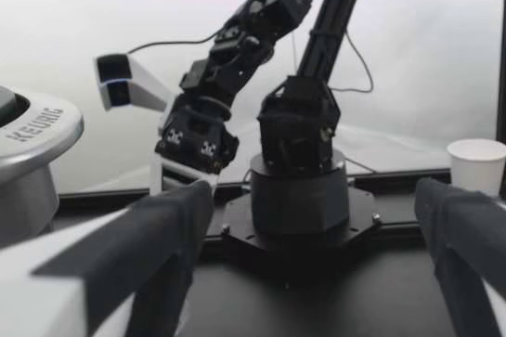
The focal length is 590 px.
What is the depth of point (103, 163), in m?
0.964
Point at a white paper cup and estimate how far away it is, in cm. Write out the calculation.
Location: (478, 162)
Edge pixels: (450, 157), (503, 171)
Apparent size = sqrt((503 - 450)**2 + (171 - 157)**2) = 55 px
Actual size ~ 6.7 cm
Depth = focal length * actual size / apparent size = 590 * 6.7 / 55 = 71.9 cm
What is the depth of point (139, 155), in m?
0.972
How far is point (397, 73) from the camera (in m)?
0.946
